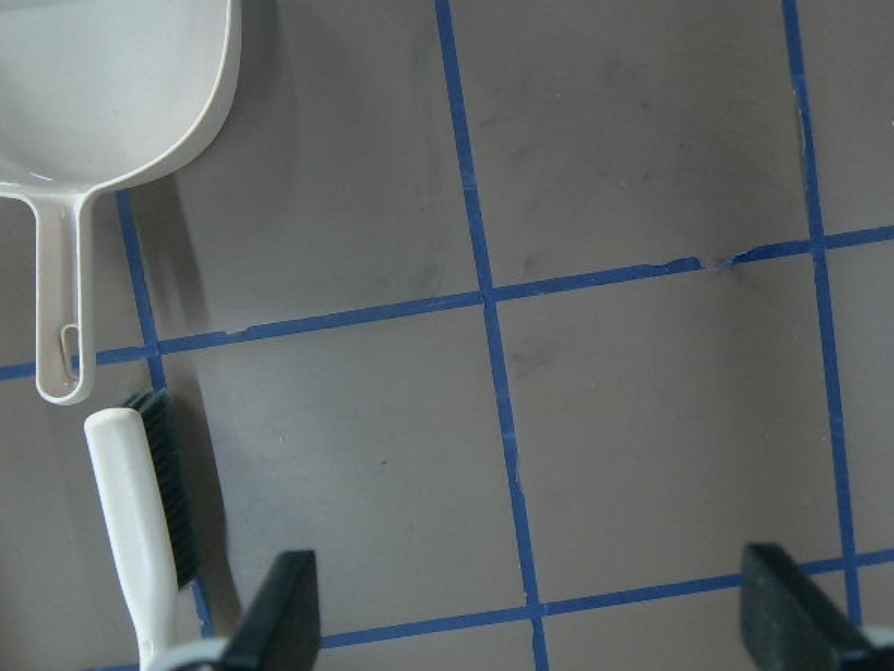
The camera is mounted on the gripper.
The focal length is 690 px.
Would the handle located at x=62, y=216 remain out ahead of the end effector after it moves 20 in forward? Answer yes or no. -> no
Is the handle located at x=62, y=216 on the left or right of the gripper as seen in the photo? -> left
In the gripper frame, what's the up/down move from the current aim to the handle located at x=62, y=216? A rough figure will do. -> 4 in up
